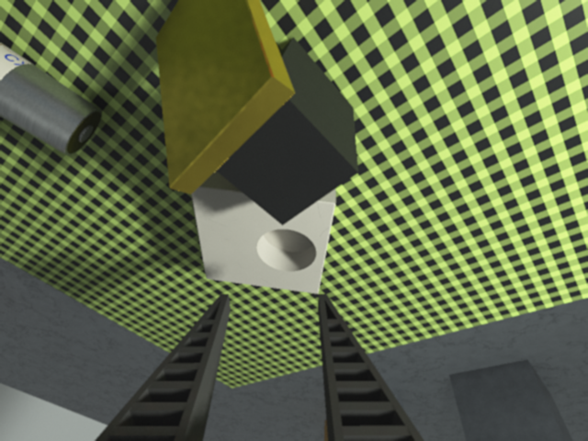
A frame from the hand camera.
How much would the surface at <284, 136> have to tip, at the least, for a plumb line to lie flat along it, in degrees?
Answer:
90
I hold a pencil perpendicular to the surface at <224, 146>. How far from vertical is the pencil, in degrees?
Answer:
30
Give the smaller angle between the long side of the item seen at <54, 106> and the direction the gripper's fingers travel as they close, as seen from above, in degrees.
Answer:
39
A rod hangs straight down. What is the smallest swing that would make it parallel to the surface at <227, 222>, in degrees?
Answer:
90
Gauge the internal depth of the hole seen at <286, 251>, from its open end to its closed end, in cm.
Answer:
2
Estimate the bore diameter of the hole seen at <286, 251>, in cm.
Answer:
4
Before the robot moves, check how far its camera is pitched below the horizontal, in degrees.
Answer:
49
